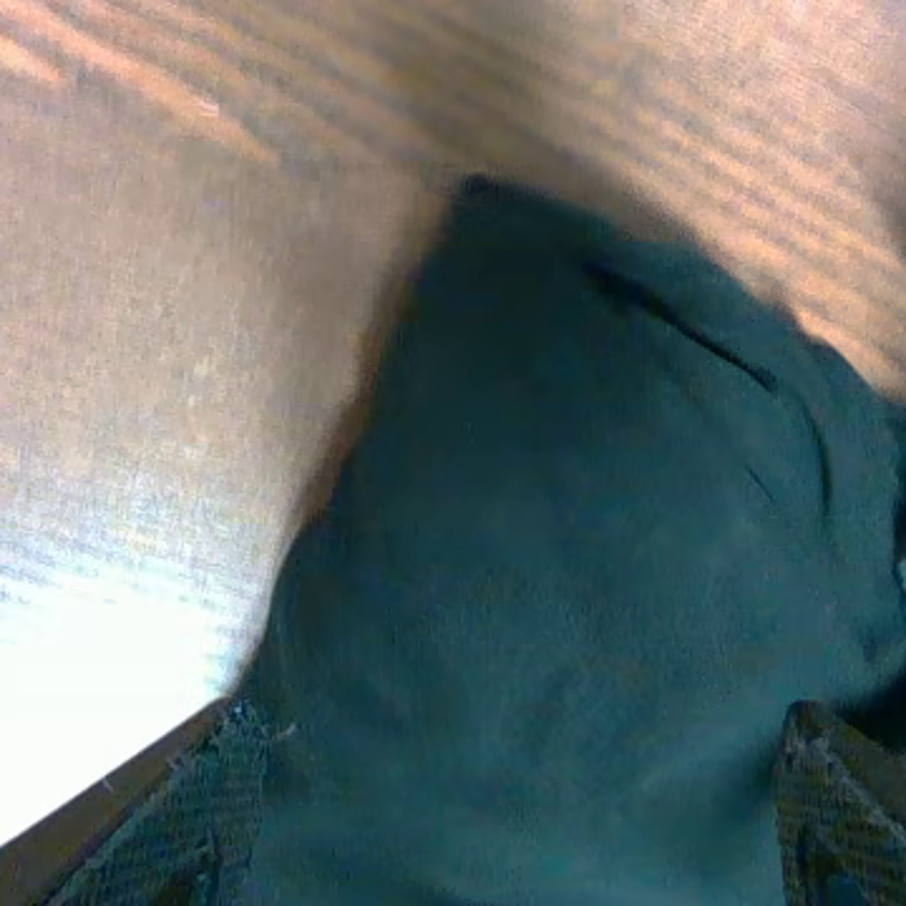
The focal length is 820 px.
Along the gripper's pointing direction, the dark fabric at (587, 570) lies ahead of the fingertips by 13.7 cm.
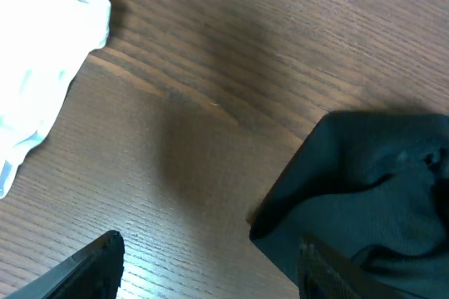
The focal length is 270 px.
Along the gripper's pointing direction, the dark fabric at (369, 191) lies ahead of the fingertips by 11.0 cm.
